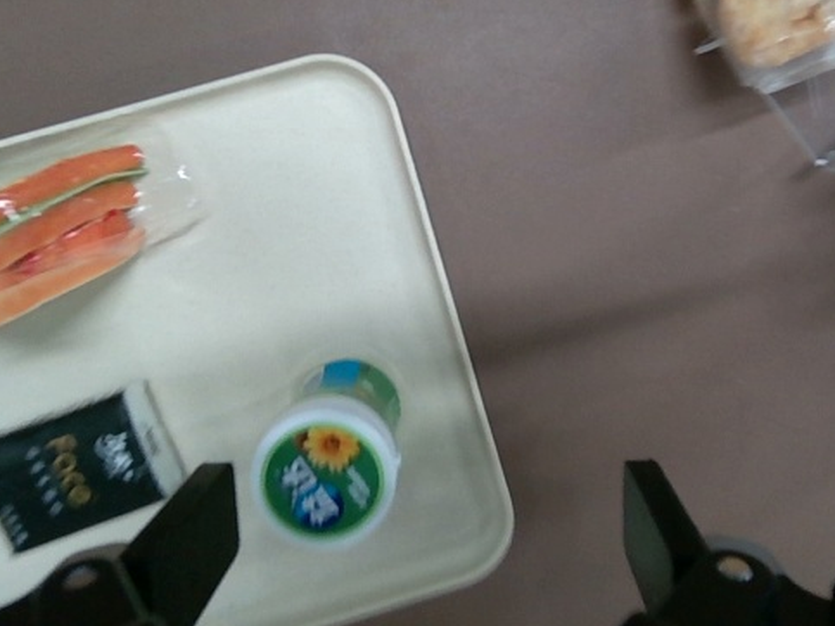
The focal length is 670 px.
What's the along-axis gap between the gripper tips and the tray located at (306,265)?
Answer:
Roughly 16.9 cm.
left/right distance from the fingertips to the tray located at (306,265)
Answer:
Left 7.3 cm.
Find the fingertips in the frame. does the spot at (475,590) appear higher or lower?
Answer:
Lower.
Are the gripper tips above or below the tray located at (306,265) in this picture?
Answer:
Below.
